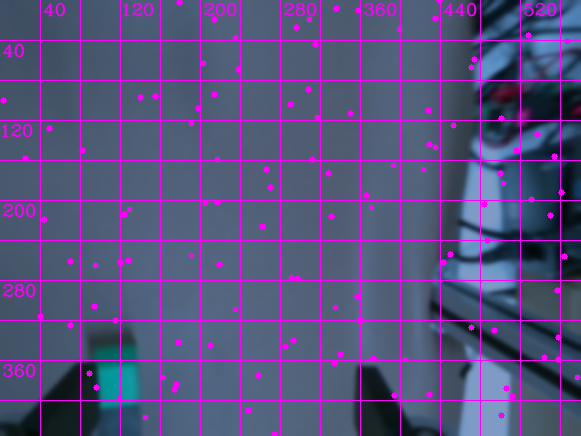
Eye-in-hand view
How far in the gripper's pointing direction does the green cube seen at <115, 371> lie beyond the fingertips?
The green cube seen at <115, 371>: 20.7 cm.
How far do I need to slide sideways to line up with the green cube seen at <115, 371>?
It comes to 11.2 cm to the left.
